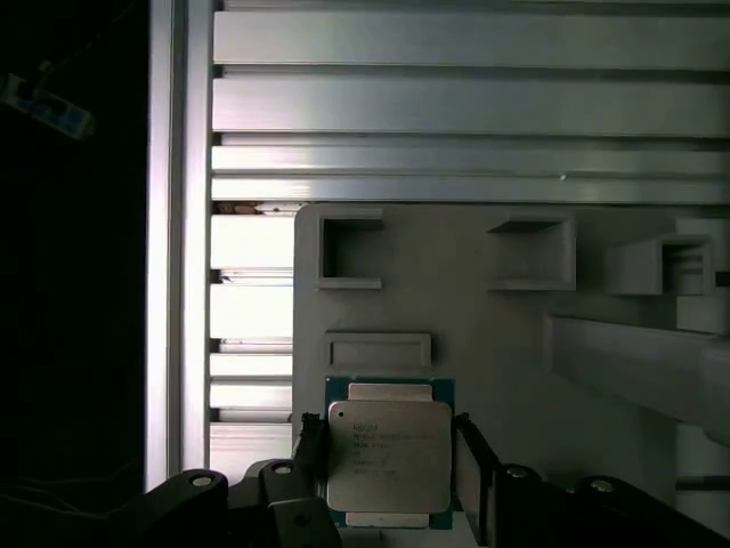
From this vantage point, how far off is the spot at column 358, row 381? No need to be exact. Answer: 0.16 m.
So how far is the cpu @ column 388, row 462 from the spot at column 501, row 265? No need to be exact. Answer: 0.14 m.
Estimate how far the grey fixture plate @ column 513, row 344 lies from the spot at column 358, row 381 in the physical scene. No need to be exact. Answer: 0.13 m.
